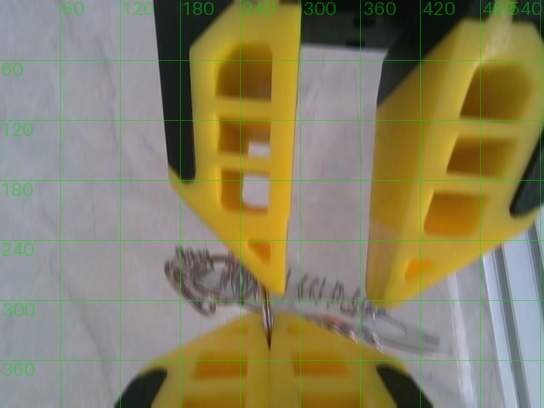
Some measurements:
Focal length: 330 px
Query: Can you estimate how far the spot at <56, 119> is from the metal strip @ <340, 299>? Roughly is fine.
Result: 381 millimetres.
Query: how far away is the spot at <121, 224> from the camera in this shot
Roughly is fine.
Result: 358 millimetres.
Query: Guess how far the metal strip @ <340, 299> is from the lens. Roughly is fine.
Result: 307 millimetres.
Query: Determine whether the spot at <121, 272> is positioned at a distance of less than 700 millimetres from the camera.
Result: Yes.
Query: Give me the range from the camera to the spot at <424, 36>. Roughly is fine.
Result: 70 millimetres.
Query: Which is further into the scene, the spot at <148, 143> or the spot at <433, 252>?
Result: The spot at <148, 143>.
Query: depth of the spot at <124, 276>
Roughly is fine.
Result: 347 millimetres.
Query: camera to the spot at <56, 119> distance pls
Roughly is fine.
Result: 394 millimetres.
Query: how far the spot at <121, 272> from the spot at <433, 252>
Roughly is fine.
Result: 343 millimetres.
